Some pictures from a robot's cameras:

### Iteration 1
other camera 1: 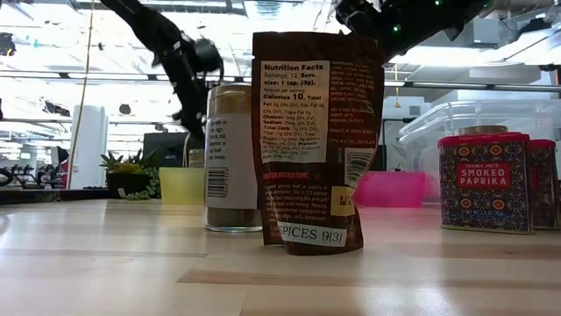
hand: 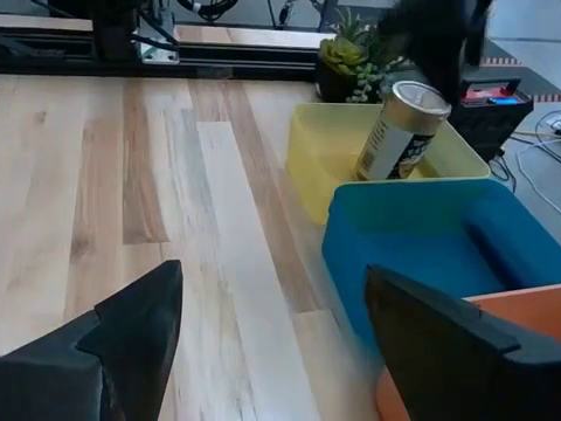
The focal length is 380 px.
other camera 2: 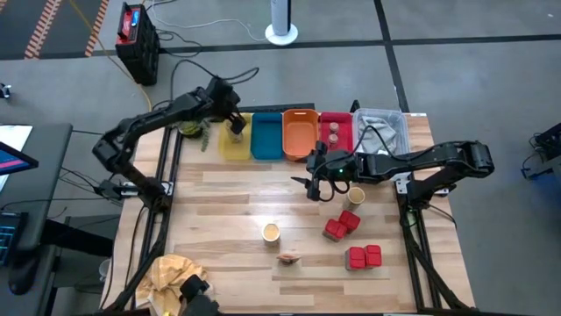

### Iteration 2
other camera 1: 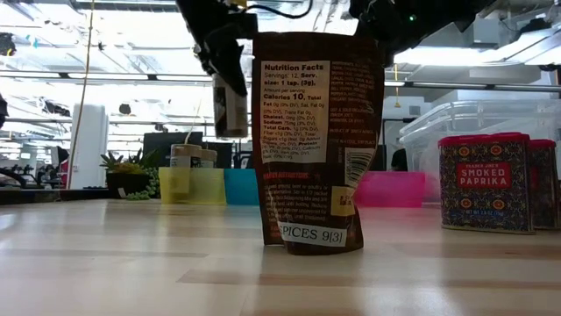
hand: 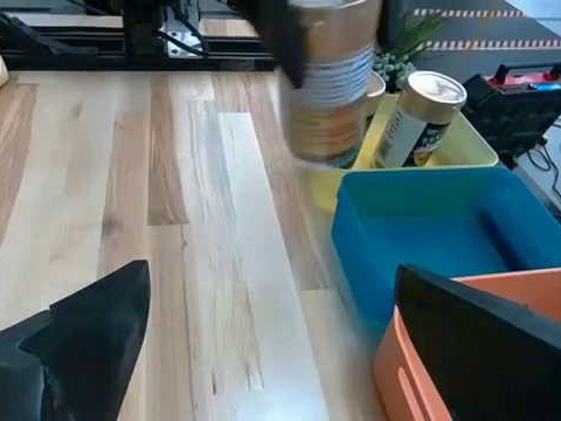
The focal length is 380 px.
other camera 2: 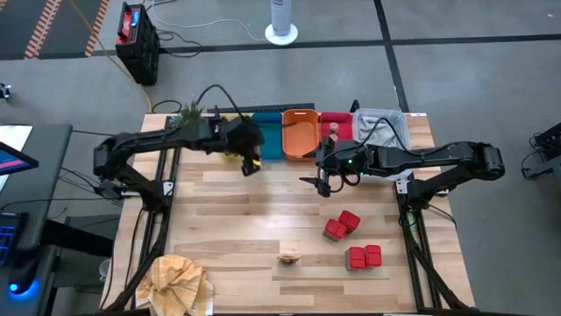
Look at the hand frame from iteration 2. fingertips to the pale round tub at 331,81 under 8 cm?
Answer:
No.
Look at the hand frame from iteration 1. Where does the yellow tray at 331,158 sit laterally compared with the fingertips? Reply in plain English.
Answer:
Roughly 10.0 cm right for the yellow tray at 331,158.
